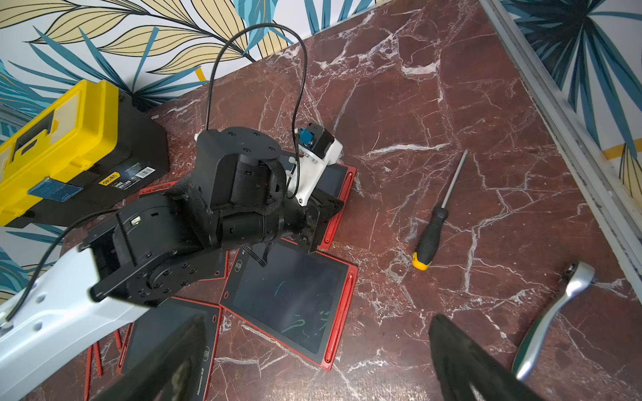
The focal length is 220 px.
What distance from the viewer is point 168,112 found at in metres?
0.640

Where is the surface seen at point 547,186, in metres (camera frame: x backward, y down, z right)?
(-0.304, -0.013, 0.314)

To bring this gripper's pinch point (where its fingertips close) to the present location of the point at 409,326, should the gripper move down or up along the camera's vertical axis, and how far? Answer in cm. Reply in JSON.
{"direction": "down", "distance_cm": 11.5}

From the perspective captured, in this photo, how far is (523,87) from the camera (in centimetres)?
35.0

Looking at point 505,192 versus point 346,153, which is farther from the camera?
point 346,153

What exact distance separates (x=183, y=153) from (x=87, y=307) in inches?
18.53

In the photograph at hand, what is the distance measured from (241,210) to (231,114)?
0.399 metres

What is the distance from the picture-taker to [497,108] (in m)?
0.353

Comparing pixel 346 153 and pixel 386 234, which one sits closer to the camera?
pixel 386 234

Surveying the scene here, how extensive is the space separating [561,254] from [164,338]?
2.104ft

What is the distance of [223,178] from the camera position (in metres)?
0.196

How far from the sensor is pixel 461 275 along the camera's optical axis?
30.7 centimetres

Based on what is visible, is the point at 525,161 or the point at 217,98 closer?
the point at 525,161

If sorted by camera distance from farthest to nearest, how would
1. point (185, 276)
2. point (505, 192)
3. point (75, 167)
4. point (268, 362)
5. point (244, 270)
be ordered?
point (75, 167) → point (244, 270) → point (268, 362) → point (505, 192) → point (185, 276)

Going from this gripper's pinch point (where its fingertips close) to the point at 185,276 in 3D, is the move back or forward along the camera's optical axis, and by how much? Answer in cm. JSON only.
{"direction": "forward", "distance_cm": 10.7}

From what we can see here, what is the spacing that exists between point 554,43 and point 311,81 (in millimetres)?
417

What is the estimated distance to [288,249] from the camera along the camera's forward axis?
1.307 feet

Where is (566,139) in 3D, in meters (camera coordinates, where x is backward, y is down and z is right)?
(-0.320, -0.076, 0.359)

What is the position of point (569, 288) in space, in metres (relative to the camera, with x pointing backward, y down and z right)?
(-0.253, 0.096, 0.287)

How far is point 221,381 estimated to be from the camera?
37.4 centimetres

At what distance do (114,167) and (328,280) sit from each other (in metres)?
0.507

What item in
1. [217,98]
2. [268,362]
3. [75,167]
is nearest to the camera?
[268,362]

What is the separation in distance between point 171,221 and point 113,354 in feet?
1.556

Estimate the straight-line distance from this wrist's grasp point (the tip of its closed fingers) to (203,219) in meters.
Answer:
0.169

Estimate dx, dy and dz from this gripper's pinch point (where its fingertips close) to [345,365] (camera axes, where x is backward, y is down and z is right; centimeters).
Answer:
(-22.7, 17.4, 4.3)

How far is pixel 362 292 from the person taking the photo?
0.342 m

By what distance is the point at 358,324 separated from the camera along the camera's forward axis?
1.086 feet
